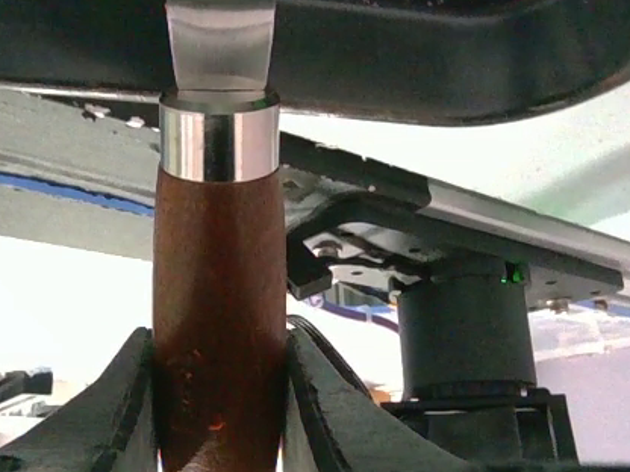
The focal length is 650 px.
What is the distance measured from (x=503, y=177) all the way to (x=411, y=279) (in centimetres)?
8.5

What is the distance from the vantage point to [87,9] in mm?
151

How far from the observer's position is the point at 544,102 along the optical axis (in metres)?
0.174

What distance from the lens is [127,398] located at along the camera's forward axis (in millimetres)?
96

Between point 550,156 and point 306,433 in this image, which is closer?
point 306,433

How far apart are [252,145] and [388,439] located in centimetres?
5.2

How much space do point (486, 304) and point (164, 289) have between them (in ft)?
0.744

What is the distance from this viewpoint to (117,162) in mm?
233

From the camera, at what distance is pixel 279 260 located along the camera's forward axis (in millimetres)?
120

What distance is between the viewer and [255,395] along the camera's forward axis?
0.120 metres

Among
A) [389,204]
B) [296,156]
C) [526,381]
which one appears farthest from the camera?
[526,381]

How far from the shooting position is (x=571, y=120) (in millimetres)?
230

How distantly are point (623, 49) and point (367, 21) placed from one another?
0.058 m

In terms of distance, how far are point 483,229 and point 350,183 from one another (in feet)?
0.274

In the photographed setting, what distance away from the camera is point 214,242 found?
4.38 inches

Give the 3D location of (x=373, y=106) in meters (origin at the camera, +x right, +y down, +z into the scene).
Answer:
(0.014, -0.033, 0.170)

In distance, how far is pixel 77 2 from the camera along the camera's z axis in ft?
0.493

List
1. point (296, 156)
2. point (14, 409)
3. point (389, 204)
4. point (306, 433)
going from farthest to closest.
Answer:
point (14, 409) > point (389, 204) > point (296, 156) > point (306, 433)

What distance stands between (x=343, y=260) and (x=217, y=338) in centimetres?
22.2

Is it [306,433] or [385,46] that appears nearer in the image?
[306,433]

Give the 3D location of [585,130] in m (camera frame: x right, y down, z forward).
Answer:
(0.091, -0.036, 0.239)

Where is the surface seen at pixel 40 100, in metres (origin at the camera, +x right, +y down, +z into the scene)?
(-0.085, -0.042, 0.194)

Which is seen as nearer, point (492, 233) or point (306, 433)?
point (306, 433)
